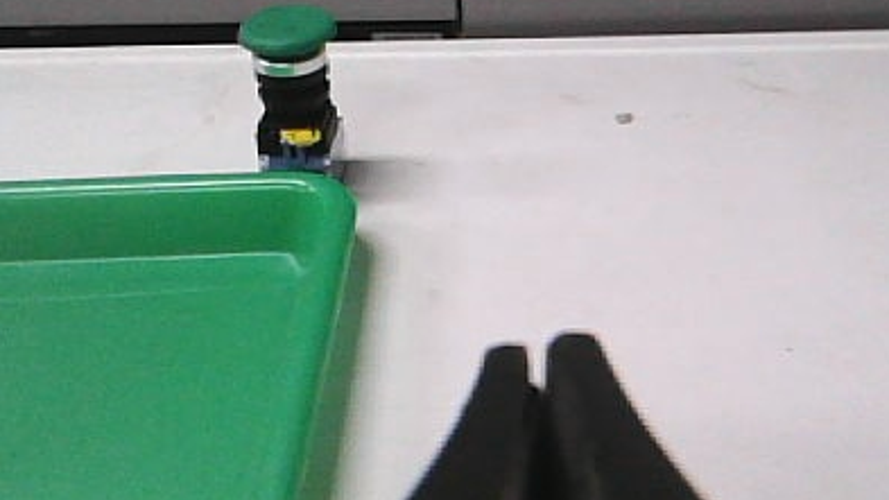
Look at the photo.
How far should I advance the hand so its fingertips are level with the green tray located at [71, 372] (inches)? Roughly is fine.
About 9 inches.
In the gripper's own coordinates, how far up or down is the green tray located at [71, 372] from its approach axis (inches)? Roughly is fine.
Down: 5 inches.
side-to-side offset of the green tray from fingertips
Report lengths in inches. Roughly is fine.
Left: 6 inches.
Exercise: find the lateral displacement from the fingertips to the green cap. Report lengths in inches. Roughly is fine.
Left: 4 inches.
